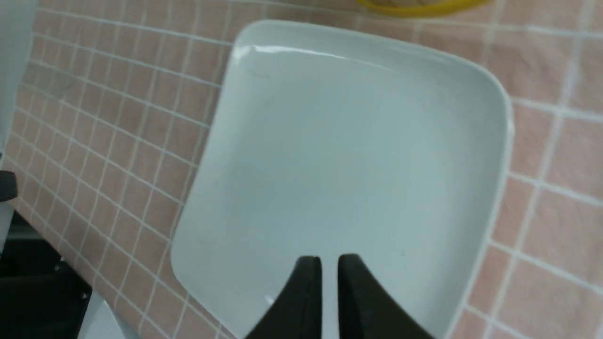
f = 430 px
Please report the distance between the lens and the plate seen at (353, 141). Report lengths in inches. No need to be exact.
13 inches.
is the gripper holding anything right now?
No, nothing visible between the fingers.
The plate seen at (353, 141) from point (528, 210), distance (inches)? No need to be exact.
5 inches.
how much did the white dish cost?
Can't tell the price of the dish from a photo.
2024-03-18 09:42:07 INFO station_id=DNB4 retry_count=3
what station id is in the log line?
DNB4
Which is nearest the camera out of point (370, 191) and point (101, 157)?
Point (370, 191).
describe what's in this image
A wrist-camera view of an empty white square dish on a brown checked surface, with dark gripper fingers at the bottom and part of something yellow at the top edge.
